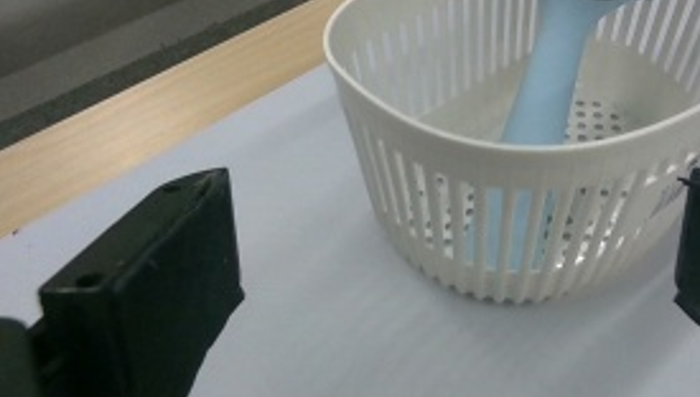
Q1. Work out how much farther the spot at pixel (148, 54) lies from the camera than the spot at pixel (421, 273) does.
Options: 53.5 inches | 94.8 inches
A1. 53.5 inches

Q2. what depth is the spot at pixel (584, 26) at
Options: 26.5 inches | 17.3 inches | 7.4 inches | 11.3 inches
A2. 7.4 inches

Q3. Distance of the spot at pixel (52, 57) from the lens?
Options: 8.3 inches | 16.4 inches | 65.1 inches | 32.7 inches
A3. 65.1 inches

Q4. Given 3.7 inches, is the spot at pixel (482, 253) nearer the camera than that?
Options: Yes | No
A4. No

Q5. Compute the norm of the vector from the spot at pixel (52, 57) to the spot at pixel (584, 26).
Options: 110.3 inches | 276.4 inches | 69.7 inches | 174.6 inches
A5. 69.7 inches

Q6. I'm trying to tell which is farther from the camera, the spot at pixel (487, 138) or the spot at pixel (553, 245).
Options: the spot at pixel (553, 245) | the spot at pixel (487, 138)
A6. the spot at pixel (487, 138)

